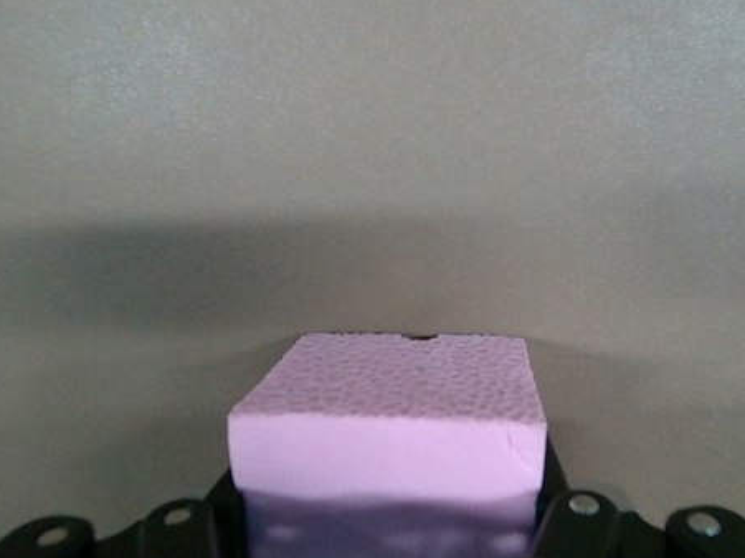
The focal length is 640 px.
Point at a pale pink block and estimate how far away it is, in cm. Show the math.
Position in the image: (362, 420)
Edge pixels: (240, 403), (545, 433)
Size in the image = √((545 − 240)² + (433 − 403)²) = 306 px
Real size ≈ 5.5 cm
Depth = focal length × real size ÷ size in the image = 640 × 5.5 ÷ 306 = 11.5 cm
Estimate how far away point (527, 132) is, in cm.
16.8
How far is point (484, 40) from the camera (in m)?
0.17
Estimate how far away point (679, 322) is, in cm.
17.0
